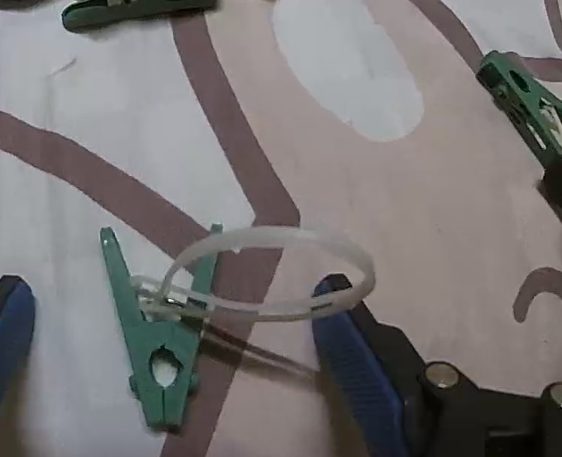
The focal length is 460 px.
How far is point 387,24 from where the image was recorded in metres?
0.155

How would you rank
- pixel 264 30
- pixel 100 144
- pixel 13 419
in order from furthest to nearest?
pixel 264 30 > pixel 100 144 > pixel 13 419

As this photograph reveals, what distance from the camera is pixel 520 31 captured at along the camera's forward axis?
17.3 cm

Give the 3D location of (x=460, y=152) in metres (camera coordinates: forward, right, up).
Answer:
(0.149, 0.063, 0.023)

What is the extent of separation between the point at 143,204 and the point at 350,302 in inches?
2.36

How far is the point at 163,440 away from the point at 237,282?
0.047 meters

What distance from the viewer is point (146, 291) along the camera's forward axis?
115 millimetres

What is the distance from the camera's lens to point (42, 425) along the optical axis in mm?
102

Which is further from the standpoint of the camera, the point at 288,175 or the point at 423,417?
the point at 288,175

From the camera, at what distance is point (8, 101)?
118mm

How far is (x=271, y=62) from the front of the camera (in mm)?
140

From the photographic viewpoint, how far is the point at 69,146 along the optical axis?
0.119 m

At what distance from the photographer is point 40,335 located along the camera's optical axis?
0.106 m

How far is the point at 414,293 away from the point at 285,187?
0.050 m

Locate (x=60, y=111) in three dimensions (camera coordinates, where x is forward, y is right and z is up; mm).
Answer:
(121, -64, 34)

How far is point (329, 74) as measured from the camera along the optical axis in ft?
0.472

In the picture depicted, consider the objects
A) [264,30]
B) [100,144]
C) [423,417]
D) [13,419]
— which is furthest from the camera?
[264,30]

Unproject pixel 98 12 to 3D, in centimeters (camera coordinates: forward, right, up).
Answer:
(12.7, -5.7, 6.9)

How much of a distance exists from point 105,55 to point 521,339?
16.5 cm

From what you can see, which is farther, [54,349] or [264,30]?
[264,30]

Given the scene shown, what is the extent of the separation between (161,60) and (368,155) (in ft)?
0.231

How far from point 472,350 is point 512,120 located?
0.276 ft

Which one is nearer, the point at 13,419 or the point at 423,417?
the point at 423,417
